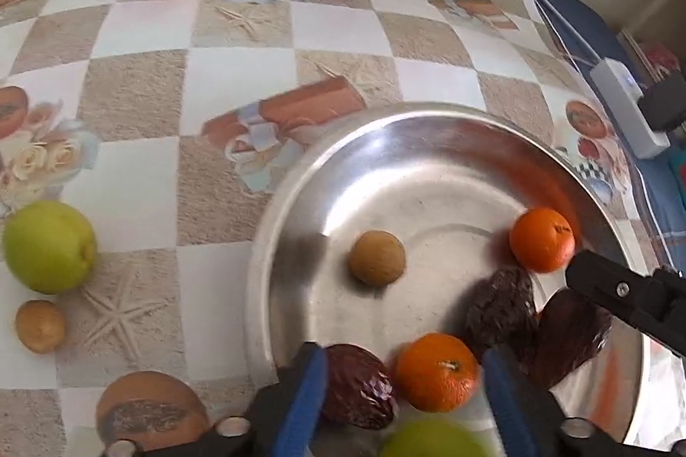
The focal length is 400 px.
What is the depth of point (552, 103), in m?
0.297
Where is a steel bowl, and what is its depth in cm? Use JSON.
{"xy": [438, 176], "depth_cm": 22.9}
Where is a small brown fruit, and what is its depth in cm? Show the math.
Location: (378, 254)
Edge pixels: (355, 242), (400, 275)
Size in pixels = sqrt((400 - 355)**2 + (275 - 242)**2) = 56 px
Real size ~ 2.6 cm
Depth = focal length * real size / size in pixels = 400 * 2.6 / 56 = 18.6 cm
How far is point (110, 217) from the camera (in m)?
0.152
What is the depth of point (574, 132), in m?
0.298
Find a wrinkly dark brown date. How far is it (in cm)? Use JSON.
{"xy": [360, 394], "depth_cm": 14.5}
